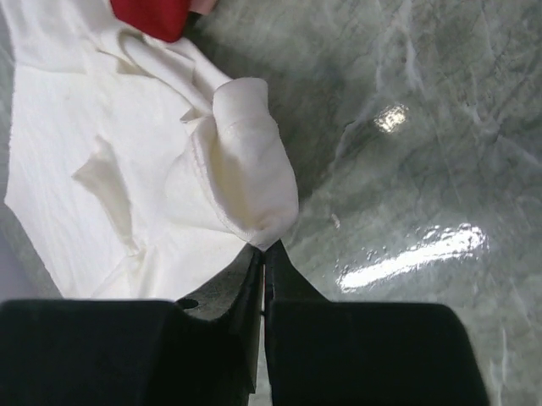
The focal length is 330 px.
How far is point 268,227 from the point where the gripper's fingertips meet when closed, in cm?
1.5

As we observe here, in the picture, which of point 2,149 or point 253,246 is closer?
point 253,246

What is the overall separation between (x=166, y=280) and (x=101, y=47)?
0.218 metres

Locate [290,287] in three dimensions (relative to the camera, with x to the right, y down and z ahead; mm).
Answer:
(3, 23, 87)

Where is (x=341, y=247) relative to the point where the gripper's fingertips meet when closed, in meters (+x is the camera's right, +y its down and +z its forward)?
(0.045, 0.010, 0.056)

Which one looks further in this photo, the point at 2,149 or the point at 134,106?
the point at 2,149

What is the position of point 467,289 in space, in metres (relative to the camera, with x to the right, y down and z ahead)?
(0.096, 0.045, 0.166)

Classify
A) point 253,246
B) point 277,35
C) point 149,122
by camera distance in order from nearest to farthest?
point 253,246 → point 277,35 → point 149,122

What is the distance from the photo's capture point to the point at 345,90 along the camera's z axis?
0.172m

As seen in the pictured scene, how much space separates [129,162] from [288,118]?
0.192 metres

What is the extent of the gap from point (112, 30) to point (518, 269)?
295mm

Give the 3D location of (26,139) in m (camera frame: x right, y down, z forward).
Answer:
(-0.369, -0.090, 0.483)

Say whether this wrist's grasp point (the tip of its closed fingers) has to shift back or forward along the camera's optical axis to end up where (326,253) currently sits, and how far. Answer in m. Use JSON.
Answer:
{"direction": "forward", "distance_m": 0.064}

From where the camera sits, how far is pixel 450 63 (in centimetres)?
14.1

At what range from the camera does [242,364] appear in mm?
67

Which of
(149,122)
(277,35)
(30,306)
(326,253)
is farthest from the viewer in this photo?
(149,122)

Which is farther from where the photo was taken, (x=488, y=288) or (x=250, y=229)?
(x=488, y=288)

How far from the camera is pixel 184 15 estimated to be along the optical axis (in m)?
0.190

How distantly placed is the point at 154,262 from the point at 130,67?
0.618 ft

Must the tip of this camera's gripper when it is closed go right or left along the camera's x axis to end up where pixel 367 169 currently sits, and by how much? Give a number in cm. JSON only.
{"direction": "right", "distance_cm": 5.4}

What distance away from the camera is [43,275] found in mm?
676

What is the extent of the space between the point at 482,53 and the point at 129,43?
222mm

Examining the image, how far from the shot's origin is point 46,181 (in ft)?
1.594

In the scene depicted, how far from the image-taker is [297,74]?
0.611 feet

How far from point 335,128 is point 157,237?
218 millimetres

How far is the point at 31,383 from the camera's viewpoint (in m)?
0.029

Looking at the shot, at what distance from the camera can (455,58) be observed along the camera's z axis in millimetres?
139
